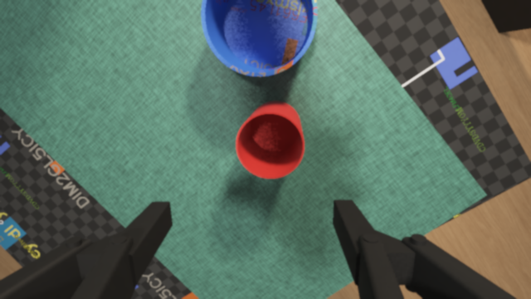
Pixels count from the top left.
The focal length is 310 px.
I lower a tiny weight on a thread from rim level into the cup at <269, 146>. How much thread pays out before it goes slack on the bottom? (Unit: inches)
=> 3
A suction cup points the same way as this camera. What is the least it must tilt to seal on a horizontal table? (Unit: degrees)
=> 16
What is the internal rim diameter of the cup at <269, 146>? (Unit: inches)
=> 2
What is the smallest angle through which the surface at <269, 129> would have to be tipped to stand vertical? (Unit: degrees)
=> 90
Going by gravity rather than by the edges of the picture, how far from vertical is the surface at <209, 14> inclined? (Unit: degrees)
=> 1
